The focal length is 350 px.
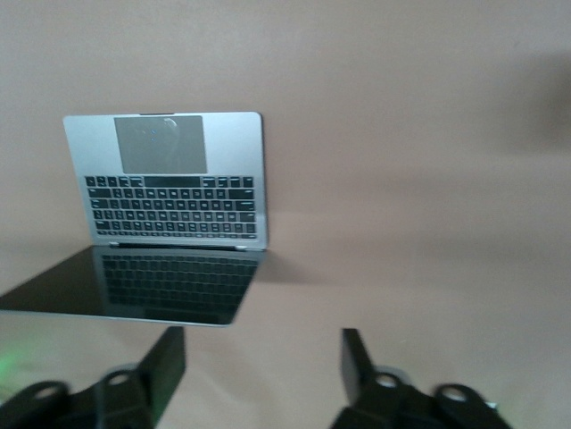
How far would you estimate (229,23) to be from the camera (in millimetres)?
455

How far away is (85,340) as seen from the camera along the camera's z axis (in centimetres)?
66.8

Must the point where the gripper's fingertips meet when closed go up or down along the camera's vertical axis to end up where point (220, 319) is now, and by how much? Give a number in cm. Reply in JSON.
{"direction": "down", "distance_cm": 5.2}

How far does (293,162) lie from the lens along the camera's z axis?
50.7 cm

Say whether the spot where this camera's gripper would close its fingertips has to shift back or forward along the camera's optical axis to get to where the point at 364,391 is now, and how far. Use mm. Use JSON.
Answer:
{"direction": "back", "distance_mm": 58}

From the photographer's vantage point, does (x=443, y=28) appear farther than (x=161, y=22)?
No

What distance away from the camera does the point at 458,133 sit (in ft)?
1.538

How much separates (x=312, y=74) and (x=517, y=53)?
0.257 meters

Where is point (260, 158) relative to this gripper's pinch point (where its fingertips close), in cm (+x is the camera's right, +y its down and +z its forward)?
(-2.8, -14.3, 33.9)

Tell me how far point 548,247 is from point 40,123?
31.18 inches

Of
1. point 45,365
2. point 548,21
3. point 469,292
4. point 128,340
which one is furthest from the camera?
point 45,365

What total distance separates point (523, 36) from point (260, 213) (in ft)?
1.356

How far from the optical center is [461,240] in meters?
0.518

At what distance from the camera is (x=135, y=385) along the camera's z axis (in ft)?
0.350

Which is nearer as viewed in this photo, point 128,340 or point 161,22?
point 161,22

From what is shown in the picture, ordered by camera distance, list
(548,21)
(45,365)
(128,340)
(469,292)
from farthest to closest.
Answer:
(45,365), (128,340), (469,292), (548,21)

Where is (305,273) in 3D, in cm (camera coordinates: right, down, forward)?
(2.9, 9.3, 56.5)

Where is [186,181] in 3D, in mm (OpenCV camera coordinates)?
(-154, -52, 527)

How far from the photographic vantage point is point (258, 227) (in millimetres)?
541

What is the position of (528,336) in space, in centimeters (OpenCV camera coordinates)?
(39.3, 19.6, 55.8)

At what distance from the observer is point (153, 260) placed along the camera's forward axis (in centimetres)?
52.2

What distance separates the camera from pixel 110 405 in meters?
0.097

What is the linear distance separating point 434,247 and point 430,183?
101 mm

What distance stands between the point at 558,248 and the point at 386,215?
0.841ft

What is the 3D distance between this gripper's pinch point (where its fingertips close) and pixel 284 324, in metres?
0.458

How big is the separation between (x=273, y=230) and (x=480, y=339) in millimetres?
389

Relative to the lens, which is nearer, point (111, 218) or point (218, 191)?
point (218, 191)
